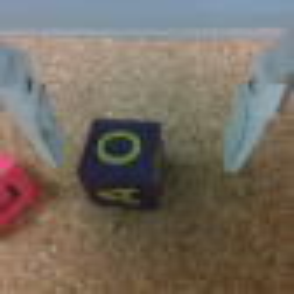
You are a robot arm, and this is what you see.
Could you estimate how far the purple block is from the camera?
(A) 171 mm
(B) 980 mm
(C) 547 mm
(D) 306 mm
(A)
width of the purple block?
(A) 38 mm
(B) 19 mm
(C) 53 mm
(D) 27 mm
(A)
